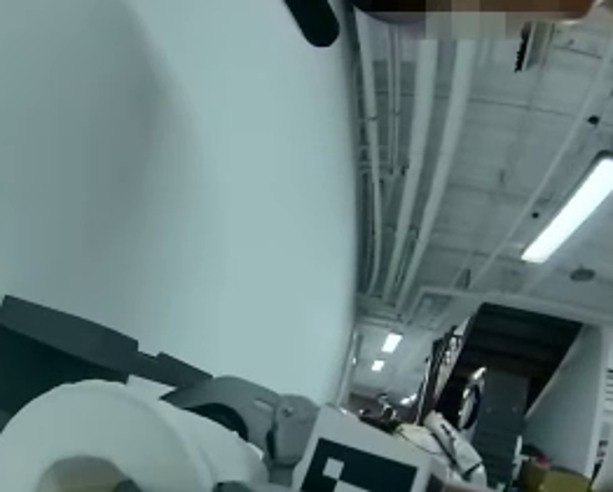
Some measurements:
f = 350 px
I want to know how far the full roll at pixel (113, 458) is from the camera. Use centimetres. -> 8.1 centimetres
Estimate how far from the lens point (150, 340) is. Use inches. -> 13.4 inches
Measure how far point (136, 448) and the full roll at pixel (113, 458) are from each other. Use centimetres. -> 0.9 centimetres
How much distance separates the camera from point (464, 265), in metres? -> 3.373 metres
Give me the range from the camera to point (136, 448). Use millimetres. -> 84 millimetres
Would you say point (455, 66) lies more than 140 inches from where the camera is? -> No
